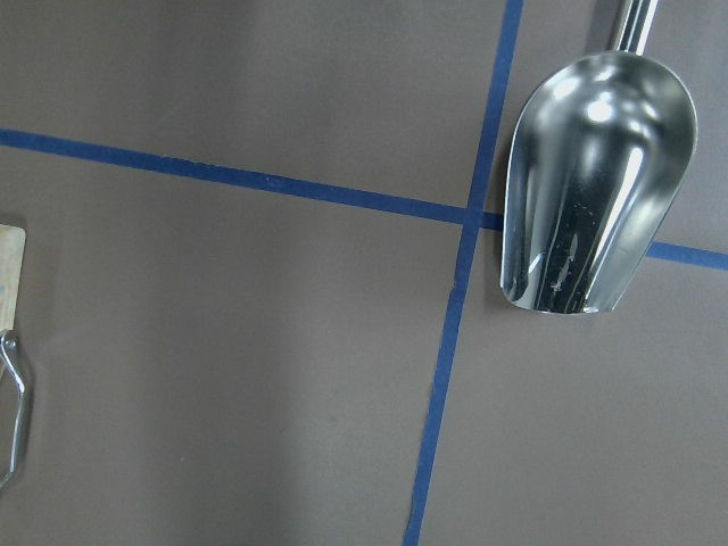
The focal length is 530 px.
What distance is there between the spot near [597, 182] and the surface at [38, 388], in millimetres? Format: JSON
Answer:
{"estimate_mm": 348}
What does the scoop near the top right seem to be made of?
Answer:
Shiny metal
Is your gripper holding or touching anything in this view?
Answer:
Nothing that can be seen
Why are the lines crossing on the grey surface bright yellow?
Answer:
The lines crossing on the grey surface are blue, not yellow.
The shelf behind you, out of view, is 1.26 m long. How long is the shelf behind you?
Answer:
1.26 m
